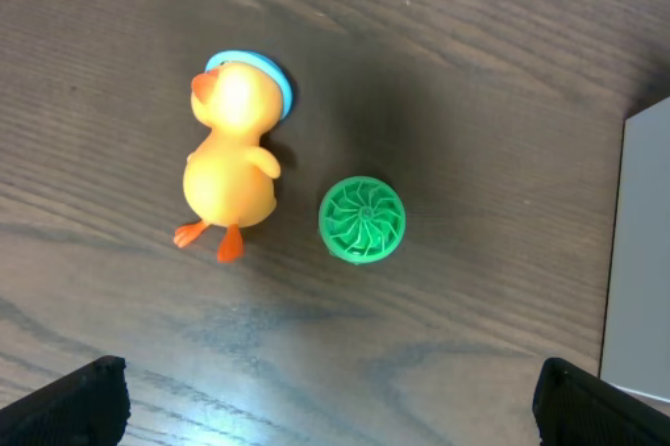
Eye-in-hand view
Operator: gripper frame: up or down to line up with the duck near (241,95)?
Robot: For pointing at the duck near (241,95), the required vertical shift in the gripper's frame is up.
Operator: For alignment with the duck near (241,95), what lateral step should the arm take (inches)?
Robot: About 1.8 in to the left, I think.
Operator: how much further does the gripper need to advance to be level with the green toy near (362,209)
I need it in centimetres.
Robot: About 15.8 cm along the axis.
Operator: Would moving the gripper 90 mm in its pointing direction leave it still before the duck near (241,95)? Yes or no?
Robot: Yes
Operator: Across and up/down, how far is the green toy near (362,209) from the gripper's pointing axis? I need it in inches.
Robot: Shift 0.9 in to the right and 1.1 in down.
